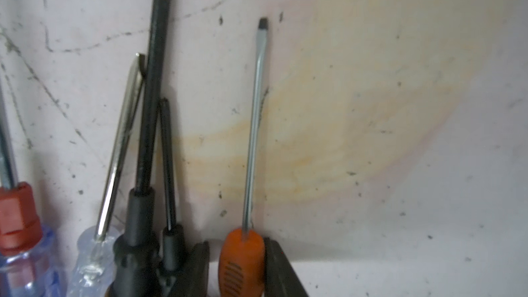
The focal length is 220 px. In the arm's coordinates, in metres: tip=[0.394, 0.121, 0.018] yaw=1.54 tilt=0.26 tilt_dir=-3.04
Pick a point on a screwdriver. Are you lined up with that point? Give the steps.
Screwdriver: at (242, 270)
Where the gripper would land: (234, 256)
Gap right in the picture: about 0.003 m
Gap up in the picture: about 0.005 m, ignoring height (the point only appears below the landing spot because of the viewpoint)
Picture right, in the arm's axes = (cos(yaw), sin(yaw)) = (cos(1.54), sin(1.54)) = (0.031, 1.000)
Picture up, in the arm's axes = (-sin(yaw), cos(yaw)) = (-1.000, 0.031)
Move = gap right * picture right + gap up * picture up = 0.003 * (0.031, 1.000) + 0.005 * (-1.000, 0.031) = (-0.005, 0.003) m
New position = tip + move = (0.394, 0.121) + (-0.005, 0.003) = (0.389, 0.124) m
Length of the move = sqrt((-0.005)^2 + 0.003^2) = 0.006 m
Lined up (within 0.02 m)? 0.006 < 0.02, so yes
